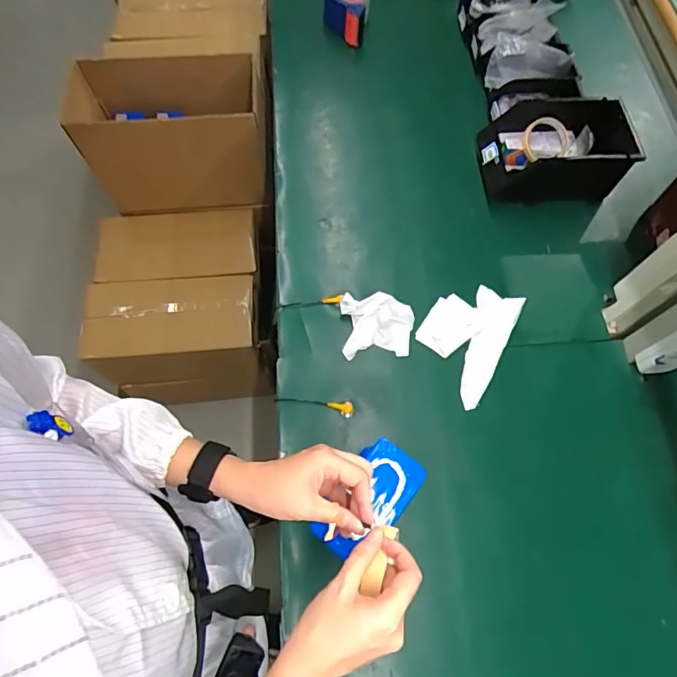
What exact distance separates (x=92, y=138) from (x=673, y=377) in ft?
4.364

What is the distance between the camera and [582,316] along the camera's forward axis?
0.861 meters

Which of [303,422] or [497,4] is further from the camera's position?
[497,4]

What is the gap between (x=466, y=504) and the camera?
0.744 meters

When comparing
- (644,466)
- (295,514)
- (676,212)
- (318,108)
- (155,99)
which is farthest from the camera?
(155,99)

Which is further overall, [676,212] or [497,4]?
[497,4]

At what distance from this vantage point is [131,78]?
125.2 centimetres

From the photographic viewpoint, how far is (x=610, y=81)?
3.876 ft

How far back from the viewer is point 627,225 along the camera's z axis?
959mm

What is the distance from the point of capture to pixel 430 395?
2.598 feet

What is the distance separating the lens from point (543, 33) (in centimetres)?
108.8

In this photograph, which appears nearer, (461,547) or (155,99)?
(461,547)

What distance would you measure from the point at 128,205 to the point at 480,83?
986mm

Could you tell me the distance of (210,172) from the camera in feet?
4.192

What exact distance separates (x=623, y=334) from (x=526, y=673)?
54.1 cm

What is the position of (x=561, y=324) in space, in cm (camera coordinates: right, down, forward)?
(39.2, -2.6, 84.9)

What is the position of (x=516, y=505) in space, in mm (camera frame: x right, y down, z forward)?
(270, 254, 737)

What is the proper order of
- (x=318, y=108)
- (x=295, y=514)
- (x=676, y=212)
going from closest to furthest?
(x=295, y=514)
(x=676, y=212)
(x=318, y=108)

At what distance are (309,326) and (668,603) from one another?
26.16 inches

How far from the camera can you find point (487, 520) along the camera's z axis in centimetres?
73.4

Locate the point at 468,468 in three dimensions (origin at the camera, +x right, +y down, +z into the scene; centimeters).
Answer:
(20.4, 20.3, 75.9)

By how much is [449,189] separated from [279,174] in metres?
0.339

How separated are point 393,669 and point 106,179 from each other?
1.290 metres
